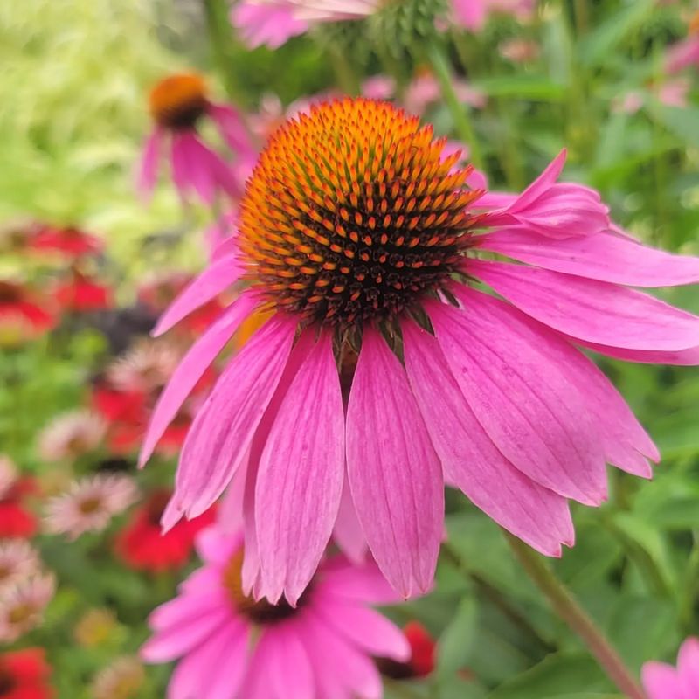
- If you stretched a string from the faded pink coneflower near (187, 142) straight to the point at (199, 456), how long would it be?
a. 72.3 cm
b. 113.0 cm
c. 46.2 cm
d. 29.5 cm
- d.
- Distance of the faded pink coneflower near (187, 142) from the lens?
a. 50.2 cm
b. 33.7 cm
- a.
- What distance separates the point at (502, 240) from the point at (442, 293)?
- 1.7 cm
- Let me know the depth of the point at (199, 456).
a. 36.1 cm
b. 55.7 cm
c. 86.1 cm
d. 23.3 cm
- d.
- depth from camera for the point at (502, 240)
a. 24.0 cm
b. 11.3 cm
- a.
